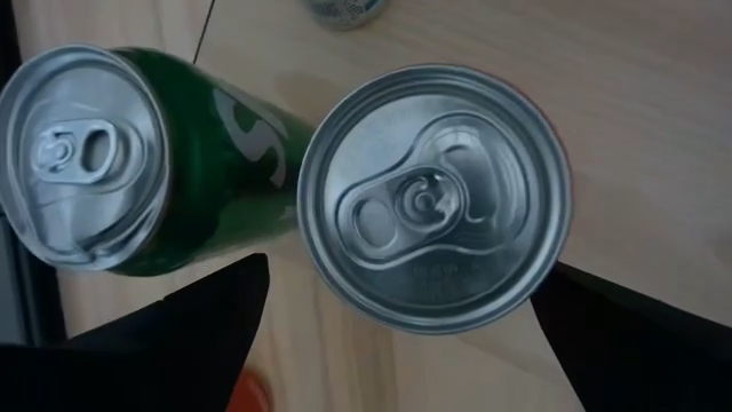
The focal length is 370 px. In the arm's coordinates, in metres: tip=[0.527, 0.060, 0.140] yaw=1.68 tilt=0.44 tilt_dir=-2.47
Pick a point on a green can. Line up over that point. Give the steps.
Green can: at (153, 158)
Where the gripper would land: (403, 274)
Error right in the picture ≈ -0.052 m
Error up in the picture ≈ 0.031 m
Picture right, in the arm's axes = (cos(yaw), sin(yaw)) = (cos(1.68), sin(1.68)) = (-0.109, 0.994)
Picture up, in the arm's axes = (-sin(yaw), cos(yaw)) = (-0.994, -0.109)
Move = error right × picture right + error up × picture up = -0.052 × (-0.109, 0.994) + 0.031 × (-0.994, -0.109) = (-0.025, -0.055) m
Goal = tip + move = (0.527, 0.060) + (-0.025, -0.055) = (0.502, 0.005) m
Distance to move = √((-0.025)² + (-0.055)²) = 0.060 m
Lined up already (within 0.02 m)? 0.060 ≥ 0.02, so no
